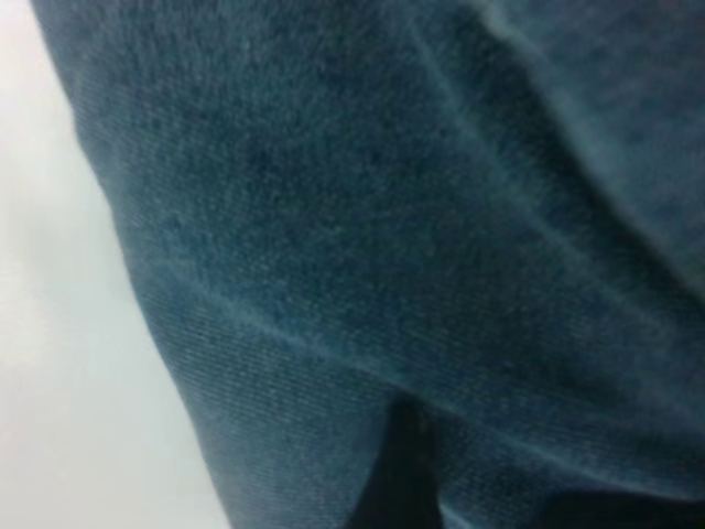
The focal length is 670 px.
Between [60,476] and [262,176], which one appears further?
[60,476]

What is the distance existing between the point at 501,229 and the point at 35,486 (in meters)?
0.15

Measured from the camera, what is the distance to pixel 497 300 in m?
0.12

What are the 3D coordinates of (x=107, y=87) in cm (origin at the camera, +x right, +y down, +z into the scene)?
(-4.3, -3.3, 12.0)

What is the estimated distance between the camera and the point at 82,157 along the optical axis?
0.14 meters

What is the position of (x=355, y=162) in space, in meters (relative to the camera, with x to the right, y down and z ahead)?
(0.001, -0.018, 0.114)

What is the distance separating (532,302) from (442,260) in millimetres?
17

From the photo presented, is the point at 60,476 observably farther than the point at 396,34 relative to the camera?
Yes

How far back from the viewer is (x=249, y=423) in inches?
5.23

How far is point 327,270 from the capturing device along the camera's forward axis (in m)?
0.12

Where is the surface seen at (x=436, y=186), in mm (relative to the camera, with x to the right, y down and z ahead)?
(15, -14, 113)

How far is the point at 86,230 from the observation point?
14.5 cm

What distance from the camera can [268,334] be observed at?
127 millimetres

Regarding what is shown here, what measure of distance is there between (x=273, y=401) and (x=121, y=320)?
45 millimetres

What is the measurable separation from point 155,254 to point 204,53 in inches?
1.53

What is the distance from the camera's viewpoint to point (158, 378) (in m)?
0.15

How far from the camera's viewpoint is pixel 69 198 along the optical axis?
0.14 m

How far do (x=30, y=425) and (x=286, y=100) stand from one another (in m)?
0.12

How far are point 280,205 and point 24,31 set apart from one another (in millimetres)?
62

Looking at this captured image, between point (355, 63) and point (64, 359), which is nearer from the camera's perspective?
point (355, 63)

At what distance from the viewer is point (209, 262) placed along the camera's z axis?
0.12 metres
